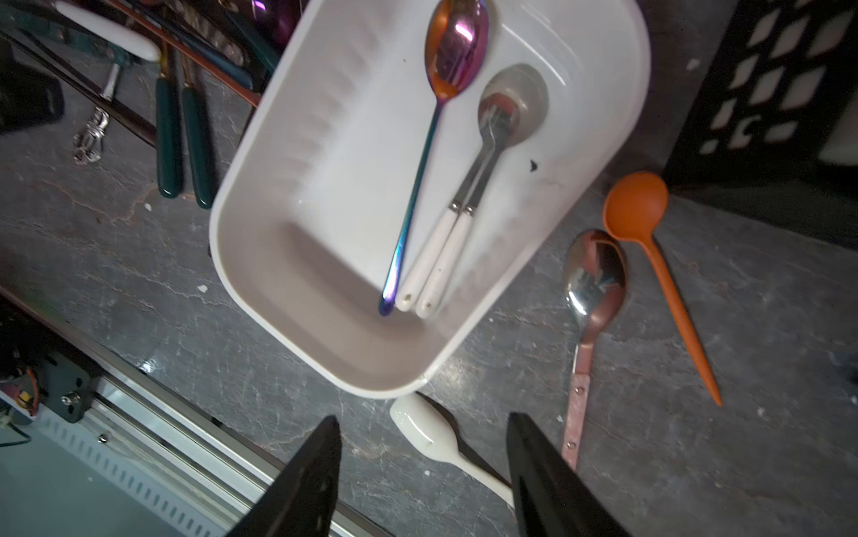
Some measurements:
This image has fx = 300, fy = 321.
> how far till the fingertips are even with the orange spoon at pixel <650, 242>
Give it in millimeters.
131 millimeters.
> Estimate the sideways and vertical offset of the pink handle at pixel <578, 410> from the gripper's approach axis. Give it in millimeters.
Right by 117 millimeters, then down by 109 millimeters.
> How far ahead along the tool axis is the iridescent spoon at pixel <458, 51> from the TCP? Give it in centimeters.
16.2 centimeters.
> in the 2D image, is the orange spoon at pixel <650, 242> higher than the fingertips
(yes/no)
Yes.
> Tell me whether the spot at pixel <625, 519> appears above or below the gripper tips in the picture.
Below.
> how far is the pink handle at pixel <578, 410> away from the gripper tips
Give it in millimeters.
188 millimeters.
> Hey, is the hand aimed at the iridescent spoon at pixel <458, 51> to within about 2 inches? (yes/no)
No.
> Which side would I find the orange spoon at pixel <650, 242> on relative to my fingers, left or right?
Right.
